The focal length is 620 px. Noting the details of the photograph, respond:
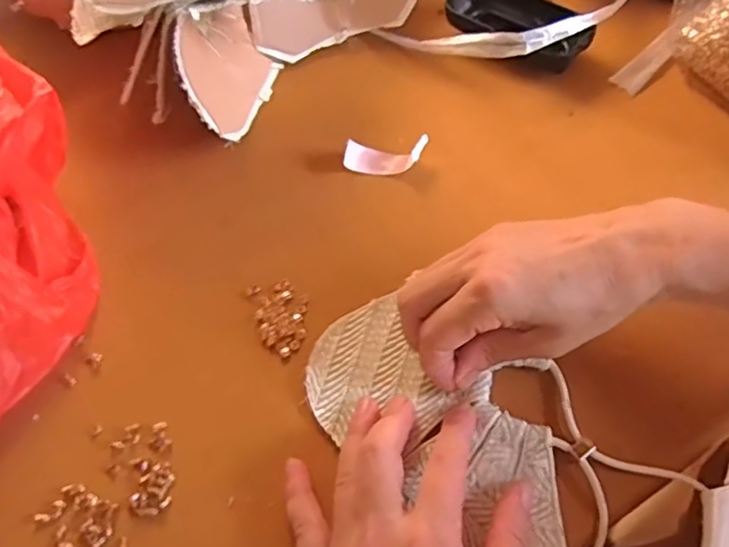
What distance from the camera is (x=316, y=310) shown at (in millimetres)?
372

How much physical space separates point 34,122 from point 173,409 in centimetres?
20.1

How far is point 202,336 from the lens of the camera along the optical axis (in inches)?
14.62

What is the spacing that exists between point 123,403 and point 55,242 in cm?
11.9

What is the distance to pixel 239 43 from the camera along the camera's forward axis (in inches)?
18.86

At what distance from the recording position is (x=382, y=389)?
0.34m

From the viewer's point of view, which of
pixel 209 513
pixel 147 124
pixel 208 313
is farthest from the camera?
pixel 147 124

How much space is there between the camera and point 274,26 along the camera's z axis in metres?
0.49

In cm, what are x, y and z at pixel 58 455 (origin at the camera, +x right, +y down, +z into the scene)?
(-16.4, 9.9, 34.9)

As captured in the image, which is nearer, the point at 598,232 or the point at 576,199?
the point at 598,232

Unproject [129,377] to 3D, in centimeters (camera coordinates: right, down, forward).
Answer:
(-13.2, 6.0, 36.4)

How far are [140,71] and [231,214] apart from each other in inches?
4.14

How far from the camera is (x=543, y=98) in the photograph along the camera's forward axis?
1.454 ft

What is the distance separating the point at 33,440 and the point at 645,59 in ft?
1.53

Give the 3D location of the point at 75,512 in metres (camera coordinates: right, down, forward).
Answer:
(-0.145, 0.122, 0.326)

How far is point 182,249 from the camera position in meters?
0.40

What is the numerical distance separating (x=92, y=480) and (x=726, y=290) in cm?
32.8

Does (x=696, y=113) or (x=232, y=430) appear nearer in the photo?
(x=232, y=430)

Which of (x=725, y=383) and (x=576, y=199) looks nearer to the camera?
(x=725, y=383)

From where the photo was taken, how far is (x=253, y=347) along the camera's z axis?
1.196ft

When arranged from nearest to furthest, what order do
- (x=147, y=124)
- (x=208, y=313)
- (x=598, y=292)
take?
(x=598, y=292) → (x=208, y=313) → (x=147, y=124)

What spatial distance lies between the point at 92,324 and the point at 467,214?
238 mm

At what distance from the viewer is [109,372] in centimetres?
36.8
